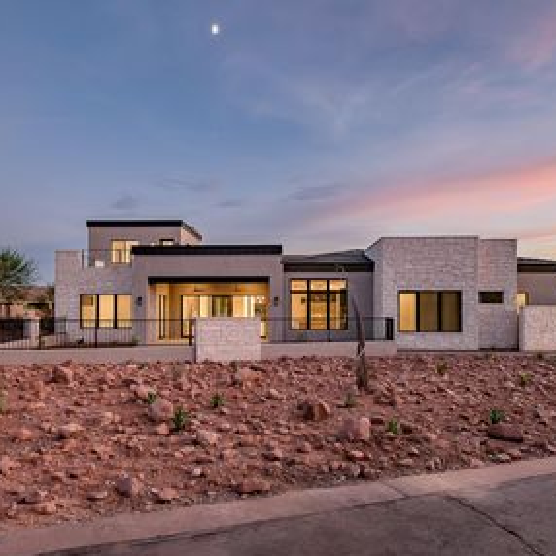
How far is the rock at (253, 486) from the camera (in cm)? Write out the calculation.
Endpoints: (236, 487), (271, 485)
True span ≈ 36.1 cm
Span in pixels = √((271 − 236)² + (487 − 485)²) = 35 px
Focal length ≈ 450 px
Distance from the camera = focal length × true span ÷ span in pixels = 450 × 36.1 ÷ 35 = 464.1 cm
